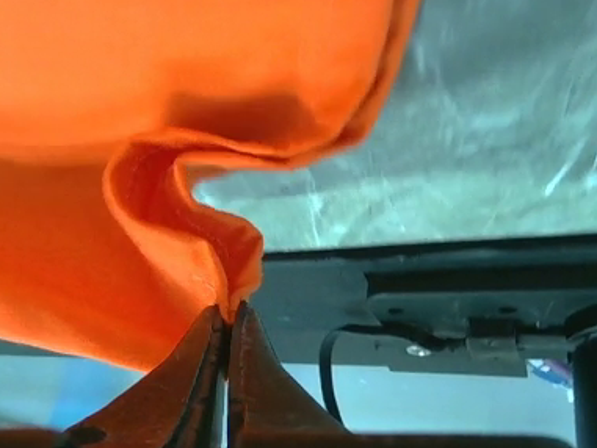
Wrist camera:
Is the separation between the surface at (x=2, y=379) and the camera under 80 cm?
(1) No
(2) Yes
2
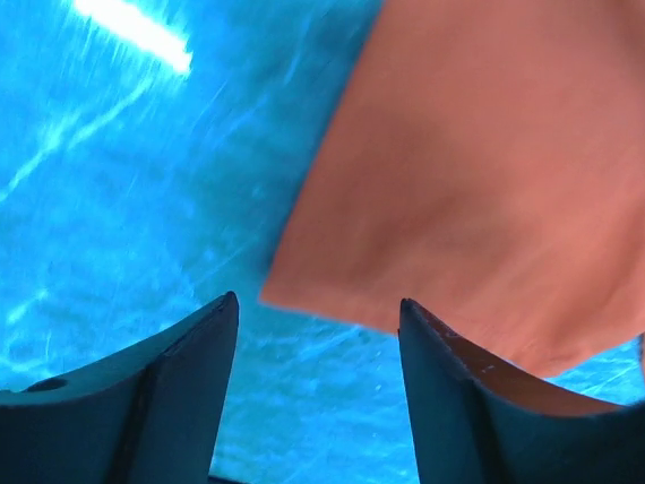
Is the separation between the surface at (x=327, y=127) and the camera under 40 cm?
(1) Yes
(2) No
1
